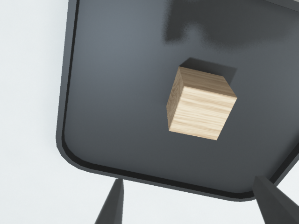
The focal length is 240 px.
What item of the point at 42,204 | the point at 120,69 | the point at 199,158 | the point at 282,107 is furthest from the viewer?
the point at 42,204

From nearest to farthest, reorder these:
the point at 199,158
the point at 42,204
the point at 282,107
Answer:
the point at 282,107 < the point at 199,158 < the point at 42,204

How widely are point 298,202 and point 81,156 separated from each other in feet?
1.072

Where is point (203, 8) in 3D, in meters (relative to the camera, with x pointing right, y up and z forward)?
(0.049, 0.094, 0.213)

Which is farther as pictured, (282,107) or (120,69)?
(282,107)

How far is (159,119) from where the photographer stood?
277 mm

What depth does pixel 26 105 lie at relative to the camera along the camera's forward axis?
0.272m

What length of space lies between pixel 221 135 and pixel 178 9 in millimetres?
155

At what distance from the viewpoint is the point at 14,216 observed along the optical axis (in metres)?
0.381

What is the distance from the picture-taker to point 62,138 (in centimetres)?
28.4

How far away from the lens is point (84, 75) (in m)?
0.248

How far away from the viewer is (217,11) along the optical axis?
21.5cm

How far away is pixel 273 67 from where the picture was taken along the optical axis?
24.2 centimetres

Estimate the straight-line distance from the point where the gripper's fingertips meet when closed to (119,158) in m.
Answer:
0.205

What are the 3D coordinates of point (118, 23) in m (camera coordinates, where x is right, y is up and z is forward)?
(-0.030, 0.083, 0.221)

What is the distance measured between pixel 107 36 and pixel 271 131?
8.60 inches

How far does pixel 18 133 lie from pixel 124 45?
177mm

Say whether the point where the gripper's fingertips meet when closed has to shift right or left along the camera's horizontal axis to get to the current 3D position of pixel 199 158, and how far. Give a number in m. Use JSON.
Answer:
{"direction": "right", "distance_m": 0.046}

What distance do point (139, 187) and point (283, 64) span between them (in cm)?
24.2

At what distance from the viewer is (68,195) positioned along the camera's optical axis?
35.2 cm

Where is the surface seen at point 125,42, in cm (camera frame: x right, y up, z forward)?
(-2.3, 6.8, 23.0)

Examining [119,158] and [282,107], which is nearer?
[282,107]

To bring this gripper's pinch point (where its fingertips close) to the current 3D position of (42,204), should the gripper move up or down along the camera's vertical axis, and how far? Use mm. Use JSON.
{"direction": "down", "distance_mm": 107}

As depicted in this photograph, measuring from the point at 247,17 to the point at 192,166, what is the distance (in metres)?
0.190

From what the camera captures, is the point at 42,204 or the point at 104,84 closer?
the point at 104,84

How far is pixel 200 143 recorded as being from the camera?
0.966 feet

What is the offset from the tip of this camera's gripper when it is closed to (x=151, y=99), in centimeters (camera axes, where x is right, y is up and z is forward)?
(-1.7, 4.9, 14.7)
